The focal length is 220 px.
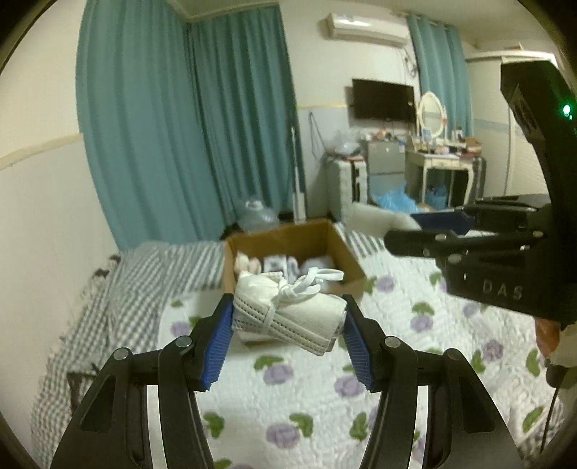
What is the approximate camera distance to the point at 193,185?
159.2 centimetres

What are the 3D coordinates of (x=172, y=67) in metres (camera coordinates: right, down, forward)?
(-0.852, -1.316, 1.121)

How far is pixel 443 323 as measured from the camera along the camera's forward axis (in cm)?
31.8

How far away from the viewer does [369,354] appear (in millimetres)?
69

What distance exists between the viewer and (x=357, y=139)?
1.777 meters

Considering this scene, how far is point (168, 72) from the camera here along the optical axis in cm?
107.5

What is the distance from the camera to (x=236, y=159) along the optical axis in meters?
2.066

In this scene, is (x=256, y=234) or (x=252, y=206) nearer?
(x=256, y=234)

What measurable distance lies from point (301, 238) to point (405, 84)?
232.8 cm

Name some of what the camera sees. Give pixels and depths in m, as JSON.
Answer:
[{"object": "open cardboard box", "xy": [343, 253], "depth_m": 0.405}, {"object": "dressing table", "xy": [443, 163], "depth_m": 1.641}]

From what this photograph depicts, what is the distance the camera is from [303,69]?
1.647 m

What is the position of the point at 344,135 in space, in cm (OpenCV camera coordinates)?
(54.5, -99.4, 184.4)

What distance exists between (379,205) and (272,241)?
143.0 centimetres

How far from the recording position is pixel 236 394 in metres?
0.274

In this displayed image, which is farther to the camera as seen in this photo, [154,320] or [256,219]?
[256,219]

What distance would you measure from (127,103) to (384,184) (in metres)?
1.988

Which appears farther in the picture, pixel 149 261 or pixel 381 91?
pixel 381 91

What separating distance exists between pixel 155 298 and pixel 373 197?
1785 mm
